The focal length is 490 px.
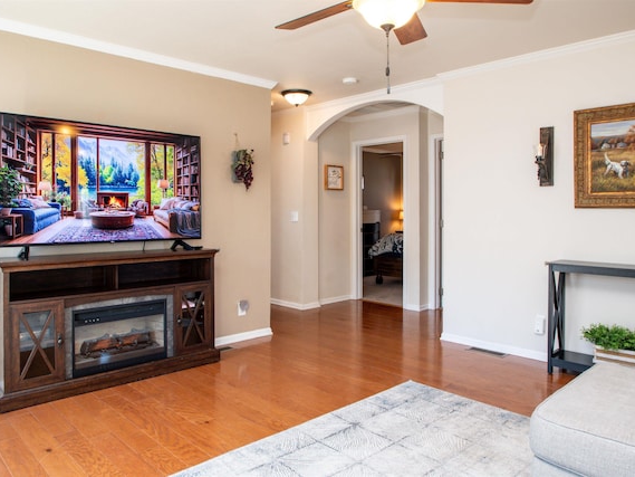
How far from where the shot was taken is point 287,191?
6159mm

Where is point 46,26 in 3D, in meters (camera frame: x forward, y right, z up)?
(3.32, -1.84, 1.44)

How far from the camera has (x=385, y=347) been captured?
4350 millimetres

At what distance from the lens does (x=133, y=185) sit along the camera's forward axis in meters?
3.75

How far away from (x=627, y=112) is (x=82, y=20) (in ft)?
12.5

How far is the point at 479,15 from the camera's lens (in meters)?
3.14

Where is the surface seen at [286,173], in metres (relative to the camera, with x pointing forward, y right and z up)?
(6.14, -0.39, 0.81)

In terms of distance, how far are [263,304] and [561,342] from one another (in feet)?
8.64

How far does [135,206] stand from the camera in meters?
3.76

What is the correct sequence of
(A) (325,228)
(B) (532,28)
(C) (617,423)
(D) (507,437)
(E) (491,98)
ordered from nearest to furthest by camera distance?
(C) (617,423) < (D) (507,437) < (B) (532,28) < (E) (491,98) < (A) (325,228)

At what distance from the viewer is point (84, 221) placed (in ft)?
11.5

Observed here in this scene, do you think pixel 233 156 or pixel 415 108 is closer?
pixel 233 156

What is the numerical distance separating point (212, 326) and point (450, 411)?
1.96 metres

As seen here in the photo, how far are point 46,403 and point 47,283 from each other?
2.79 ft

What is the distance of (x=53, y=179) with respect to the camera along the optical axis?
11.0 feet

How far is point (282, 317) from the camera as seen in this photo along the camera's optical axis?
18.4 ft

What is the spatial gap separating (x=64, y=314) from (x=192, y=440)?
1.28 metres

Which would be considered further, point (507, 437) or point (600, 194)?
point (600, 194)

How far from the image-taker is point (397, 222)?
10186 mm

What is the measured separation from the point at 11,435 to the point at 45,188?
5.15 ft

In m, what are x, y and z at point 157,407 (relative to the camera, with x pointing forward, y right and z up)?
(3.03, -0.99, -1.04)

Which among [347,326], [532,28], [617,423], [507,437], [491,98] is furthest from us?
[347,326]
